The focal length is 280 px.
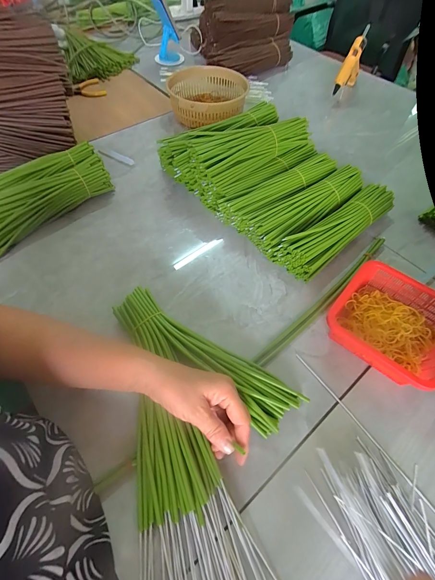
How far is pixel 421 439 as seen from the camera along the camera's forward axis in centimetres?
34.9

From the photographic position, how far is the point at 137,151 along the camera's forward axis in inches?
26.73

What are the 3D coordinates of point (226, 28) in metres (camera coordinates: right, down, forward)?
(0.031, -0.869, 0.929)

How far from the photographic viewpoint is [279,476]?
32.6cm

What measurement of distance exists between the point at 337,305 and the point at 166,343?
0.793ft

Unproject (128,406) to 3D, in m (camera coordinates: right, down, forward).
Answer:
(-0.114, 0.150, 0.359)

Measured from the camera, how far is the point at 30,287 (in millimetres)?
457

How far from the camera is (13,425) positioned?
241 mm

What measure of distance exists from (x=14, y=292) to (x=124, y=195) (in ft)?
0.91

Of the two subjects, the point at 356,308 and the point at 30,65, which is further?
the point at 30,65

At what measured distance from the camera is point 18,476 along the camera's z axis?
0.22 meters

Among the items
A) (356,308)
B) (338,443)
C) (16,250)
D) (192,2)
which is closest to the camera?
(338,443)

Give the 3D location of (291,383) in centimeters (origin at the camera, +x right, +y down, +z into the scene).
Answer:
(10.2, 12.9, 38.6)

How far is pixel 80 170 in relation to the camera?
53.3 centimetres

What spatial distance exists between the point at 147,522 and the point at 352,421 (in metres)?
0.27

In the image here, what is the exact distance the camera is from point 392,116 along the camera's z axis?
2.659 ft

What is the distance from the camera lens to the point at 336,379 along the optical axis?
38.8cm

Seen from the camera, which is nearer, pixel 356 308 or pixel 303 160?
pixel 356 308

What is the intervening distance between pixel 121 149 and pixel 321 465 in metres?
0.74

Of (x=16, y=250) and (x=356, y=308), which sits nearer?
(x=356, y=308)

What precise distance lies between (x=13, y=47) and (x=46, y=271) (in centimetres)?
51.7

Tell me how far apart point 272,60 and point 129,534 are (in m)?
1.24

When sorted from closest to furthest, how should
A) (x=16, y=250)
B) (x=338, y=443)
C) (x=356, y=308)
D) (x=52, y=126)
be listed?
(x=338, y=443) → (x=356, y=308) → (x=16, y=250) → (x=52, y=126)
